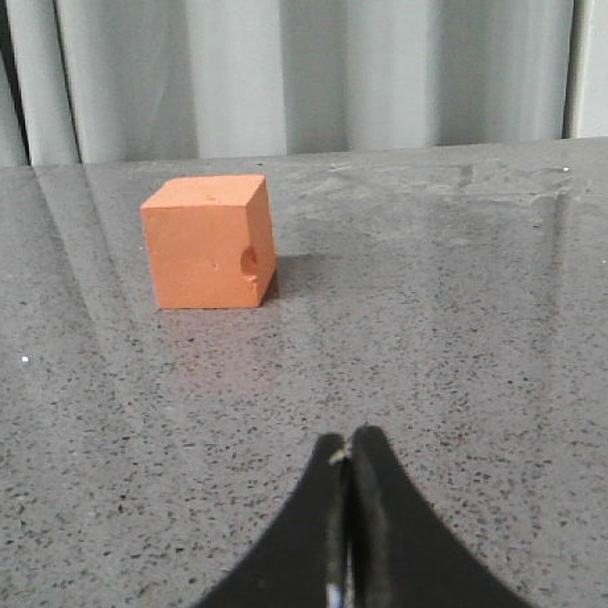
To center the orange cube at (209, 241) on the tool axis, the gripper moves 8.1 centimetres to the left and 2.4 centimetres down.
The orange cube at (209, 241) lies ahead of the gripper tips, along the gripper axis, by 25.0 centimetres.
